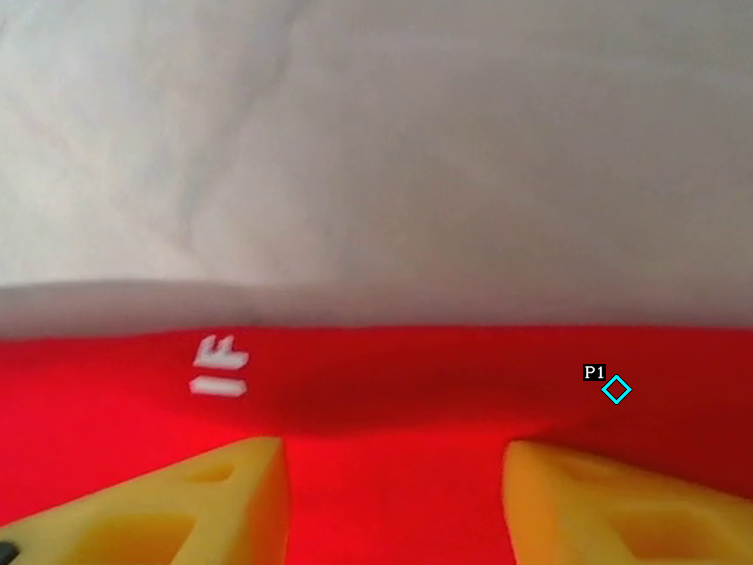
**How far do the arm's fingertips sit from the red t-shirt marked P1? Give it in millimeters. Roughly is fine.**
34mm

